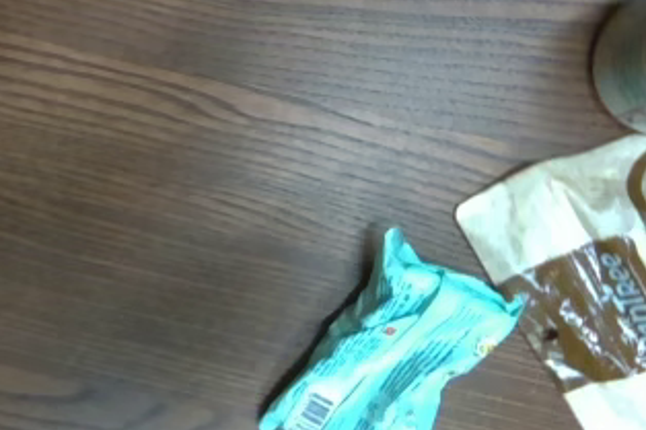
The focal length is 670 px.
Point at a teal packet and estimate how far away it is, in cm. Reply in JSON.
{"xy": [431, 319], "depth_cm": 30.7}
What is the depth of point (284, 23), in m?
0.321
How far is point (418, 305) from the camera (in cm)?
30.6
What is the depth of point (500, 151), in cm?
32.9
